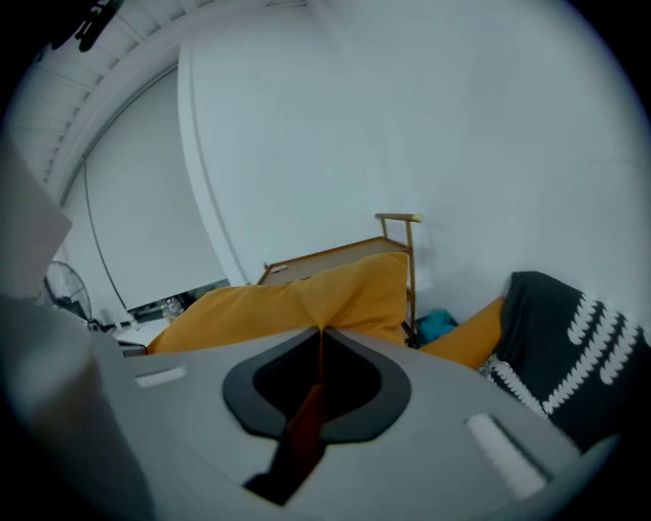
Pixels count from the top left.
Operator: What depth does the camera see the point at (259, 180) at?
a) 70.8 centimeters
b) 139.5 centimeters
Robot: a
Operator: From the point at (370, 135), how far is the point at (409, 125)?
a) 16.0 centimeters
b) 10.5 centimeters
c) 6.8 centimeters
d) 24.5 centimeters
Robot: d
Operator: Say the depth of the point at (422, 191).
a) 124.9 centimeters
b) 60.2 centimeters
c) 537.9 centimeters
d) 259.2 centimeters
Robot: b
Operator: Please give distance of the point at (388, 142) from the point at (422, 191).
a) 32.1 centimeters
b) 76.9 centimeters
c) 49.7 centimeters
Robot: a
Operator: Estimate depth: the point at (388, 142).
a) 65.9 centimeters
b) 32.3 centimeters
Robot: a
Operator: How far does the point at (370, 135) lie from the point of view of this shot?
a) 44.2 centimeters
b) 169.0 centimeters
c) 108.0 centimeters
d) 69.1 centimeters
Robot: d
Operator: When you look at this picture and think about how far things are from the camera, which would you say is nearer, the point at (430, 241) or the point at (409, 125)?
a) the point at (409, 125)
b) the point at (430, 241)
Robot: a
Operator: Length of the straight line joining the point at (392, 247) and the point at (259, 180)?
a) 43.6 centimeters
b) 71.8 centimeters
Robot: b
